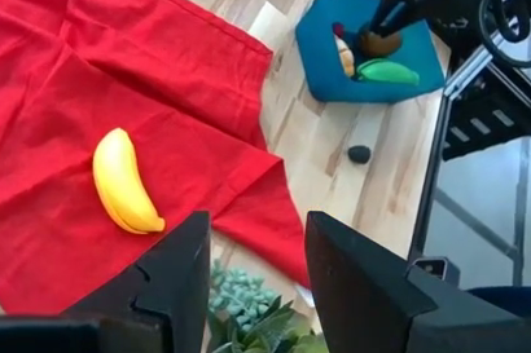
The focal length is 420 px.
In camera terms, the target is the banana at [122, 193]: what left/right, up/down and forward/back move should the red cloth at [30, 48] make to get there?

right: 86mm; down: 125mm; back: 18mm

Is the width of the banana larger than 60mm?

no

